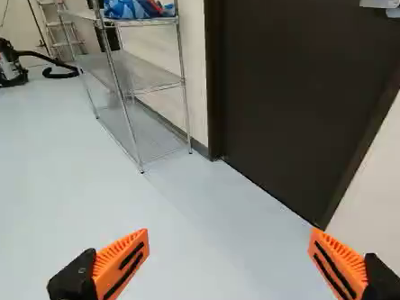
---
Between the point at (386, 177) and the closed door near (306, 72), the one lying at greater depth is the closed door near (306, 72).
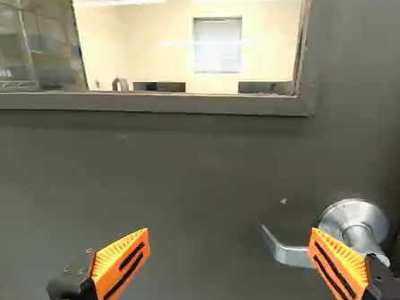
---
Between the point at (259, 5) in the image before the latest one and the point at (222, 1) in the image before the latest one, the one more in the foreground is the point at (259, 5) in the image before the latest one.
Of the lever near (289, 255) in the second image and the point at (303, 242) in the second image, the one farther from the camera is the point at (303, 242) in the second image.
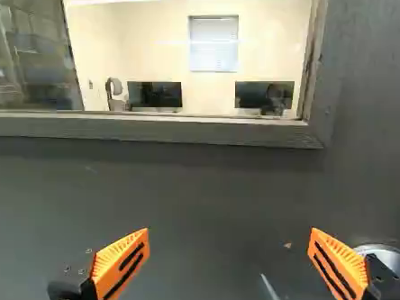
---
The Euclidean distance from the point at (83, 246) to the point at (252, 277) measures 21.6cm.
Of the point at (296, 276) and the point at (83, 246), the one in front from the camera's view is the point at (296, 276).
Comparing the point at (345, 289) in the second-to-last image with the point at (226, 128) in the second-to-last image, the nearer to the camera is the point at (345, 289) in the second-to-last image.
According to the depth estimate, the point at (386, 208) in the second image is 23.5cm from the camera.
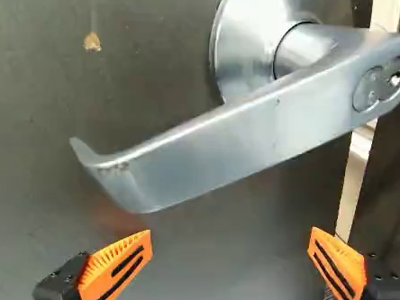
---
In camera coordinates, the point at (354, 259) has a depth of 11.5cm.
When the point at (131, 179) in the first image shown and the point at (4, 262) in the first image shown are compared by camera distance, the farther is the point at (131, 179) in the first image shown.
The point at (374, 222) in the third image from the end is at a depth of 23.3cm.
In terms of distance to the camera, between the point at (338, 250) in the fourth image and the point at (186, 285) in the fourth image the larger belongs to the point at (186, 285) in the fourth image.
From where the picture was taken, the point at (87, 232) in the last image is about 15.4cm away.
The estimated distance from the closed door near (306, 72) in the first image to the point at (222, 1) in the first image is 53.0cm.
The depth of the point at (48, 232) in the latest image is 14.9cm.
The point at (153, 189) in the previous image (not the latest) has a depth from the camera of 23.3cm.
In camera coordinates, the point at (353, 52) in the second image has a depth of 22.0cm.
